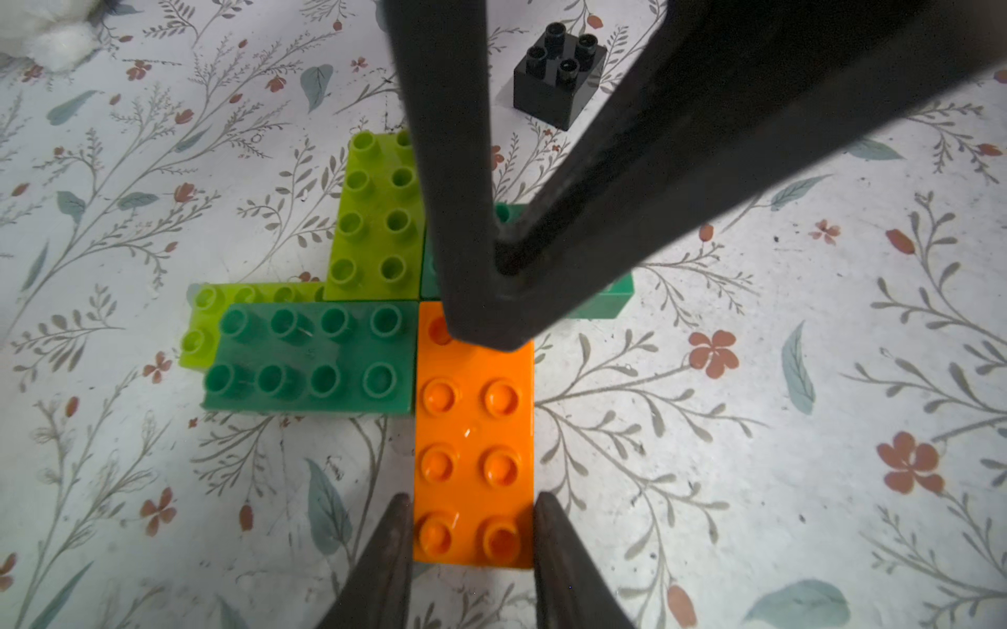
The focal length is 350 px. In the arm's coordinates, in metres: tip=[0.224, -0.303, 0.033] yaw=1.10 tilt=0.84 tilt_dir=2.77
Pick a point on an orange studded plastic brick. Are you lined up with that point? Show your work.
Orange studded plastic brick: at (472, 434)
Spot straight below the gripper: (479, 509)
Gap right in the picture: about 0.000 m
Gap up in the picture: about 0.018 m
Picture right, in the arm's axes = (cos(yaw), sin(yaw)) = (cos(1.10), sin(1.10)) = (0.454, 0.891)
Picture up, in the arm's axes = (-sin(yaw), cos(yaw)) = (-0.891, 0.454)
Move = gap right * picture right + gap up * picture up = 0.000 * (0.454, 0.891) + 0.018 * (-0.891, 0.454) = (-0.016, 0.008) m
Goal = tip + move = (0.224, -0.303) + (-0.016, 0.008) = (0.208, -0.295) m
Distance to move = sqrt((-0.016)^2 + 0.008^2) = 0.018 m
Lined up (within 0.02 m)? 0.018 < 0.02, so yes
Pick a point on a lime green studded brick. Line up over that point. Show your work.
Lime green studded brick: at (377, 218)
Spot straight below the gripper: (479, 509)
Gap right in the picture: about -0.030 m
Gap up in the picture: about 0.078 m
Picture right, in the arm's axes = (cos(yaw), sin(yaw)) = (cos(1.10), sin(1.10)) = (0.454, 0.891)
Picture up, in the arm's axes = (-sin(yaw), cos(yaw)) = (-0.891, 0.454)
Move = gap right * picture right + gap up * picture up = -0.030 * (0.454, 0.891) + 0.078 * (-0.891, 0.454) = (-0.083, 0.009) m
Goal = tip + move = (0.224, -0.303) + (-0.083, 0.009) = (0.141, -0.294) m
Distance to move = sqrt((-0.083)^2 + 0.009^2) = 0.083 m
Lined up already (within 0.02 m)? 0.083 >= 0.02, so no
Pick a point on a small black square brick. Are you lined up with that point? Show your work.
Small black square brick: at (557, 82)
Spot straight below the gripper: (479, 509)
Gap right in the picture: about 0.033 m
Gap up in the picture: about 0.151 m
Picture right, in the arm's axes = (cos(yaw), sin(yaw)) = (cos(1.10), sin(1.10)) = (0.454, 0.891)
Picture up, in the arm's axes = (-sin(yaw), cos(yaw)) = (-0.891, 0.454)
Move = gap right * picture right + gap up * picture up = 0.033 * (0.454, 0.891) + 0.151 * (-0.891, 0.454) = (-0.120, 0.098) m
Goal = tip + move = (0.224, -0.303) + (-0.120, 0.098) = (0.104, -0.205) m
Distance to move = sqrt((-0.120)^2 + 0.098^2) = 0.155 m
Lined up (within 0.02 m)? 0.155 >= 0.02, so no
